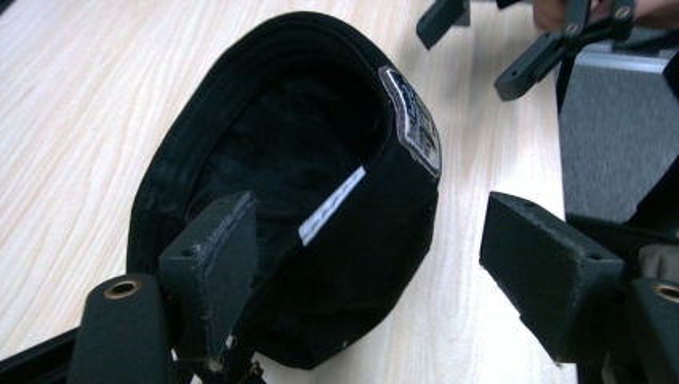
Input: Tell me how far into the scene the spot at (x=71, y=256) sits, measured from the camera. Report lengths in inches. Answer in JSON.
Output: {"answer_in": 10.0}
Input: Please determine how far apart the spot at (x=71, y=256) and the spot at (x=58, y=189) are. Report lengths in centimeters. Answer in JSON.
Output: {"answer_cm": 6.7}
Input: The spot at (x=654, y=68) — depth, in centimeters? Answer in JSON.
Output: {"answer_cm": 114.6}
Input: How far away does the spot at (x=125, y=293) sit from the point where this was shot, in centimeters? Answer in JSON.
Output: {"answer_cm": 6.4}
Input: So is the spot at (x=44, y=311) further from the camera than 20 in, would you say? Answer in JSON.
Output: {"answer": false}
